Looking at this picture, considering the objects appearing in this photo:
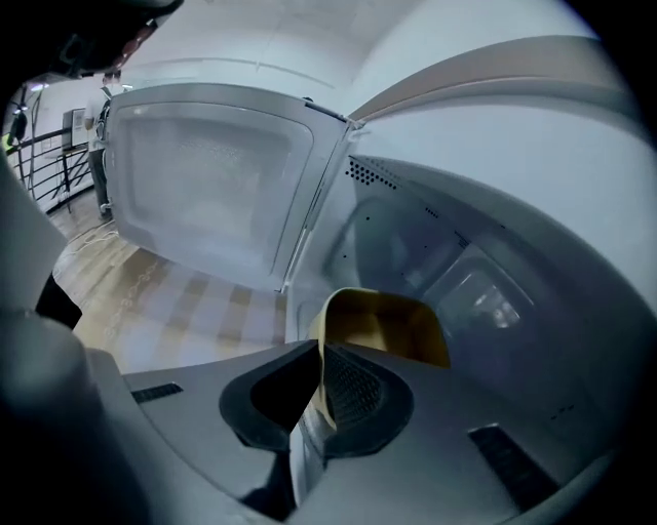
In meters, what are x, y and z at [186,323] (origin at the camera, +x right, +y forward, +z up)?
(-0.185, 0.159, -0.082)

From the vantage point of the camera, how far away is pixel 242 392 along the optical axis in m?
0.046

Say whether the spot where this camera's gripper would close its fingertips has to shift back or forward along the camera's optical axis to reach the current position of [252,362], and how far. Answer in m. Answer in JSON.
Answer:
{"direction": "back", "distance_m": 0.038}

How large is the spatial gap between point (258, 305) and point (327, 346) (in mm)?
165

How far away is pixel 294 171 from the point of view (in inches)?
6.34

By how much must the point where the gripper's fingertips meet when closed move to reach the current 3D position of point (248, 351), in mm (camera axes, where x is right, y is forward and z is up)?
(-89, 64, -60)

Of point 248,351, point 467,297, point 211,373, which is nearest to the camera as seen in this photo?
point 211,373

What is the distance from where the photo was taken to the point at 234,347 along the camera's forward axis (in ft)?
0.550

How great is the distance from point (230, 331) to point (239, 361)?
0.145 m

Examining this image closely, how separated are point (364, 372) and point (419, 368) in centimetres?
2.9

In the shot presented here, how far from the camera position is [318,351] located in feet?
0.337

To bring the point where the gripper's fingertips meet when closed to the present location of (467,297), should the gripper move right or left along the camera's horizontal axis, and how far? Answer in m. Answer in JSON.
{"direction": "right", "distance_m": 0.277}

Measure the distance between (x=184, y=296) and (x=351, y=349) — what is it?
247 millimetres

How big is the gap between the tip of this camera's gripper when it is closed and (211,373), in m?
0.070

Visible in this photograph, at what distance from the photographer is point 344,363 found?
0.083m

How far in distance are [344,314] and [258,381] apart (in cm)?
11.1

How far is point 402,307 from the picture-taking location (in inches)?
6.27

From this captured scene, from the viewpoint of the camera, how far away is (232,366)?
0.204 ft

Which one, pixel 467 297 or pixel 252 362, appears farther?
pixel 467 297

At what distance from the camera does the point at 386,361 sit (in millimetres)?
75

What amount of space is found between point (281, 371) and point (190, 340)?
0.172m

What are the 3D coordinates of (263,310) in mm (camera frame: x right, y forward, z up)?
(-94, 224, -73)

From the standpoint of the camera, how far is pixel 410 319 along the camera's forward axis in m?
0.170

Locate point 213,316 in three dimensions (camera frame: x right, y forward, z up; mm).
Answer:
(-157, 185, -76)

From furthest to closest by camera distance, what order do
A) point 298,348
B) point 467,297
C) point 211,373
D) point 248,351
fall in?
point 467,297, point 248,351, point 298,348, point 211,373

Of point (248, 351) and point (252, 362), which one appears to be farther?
point (248, 351)
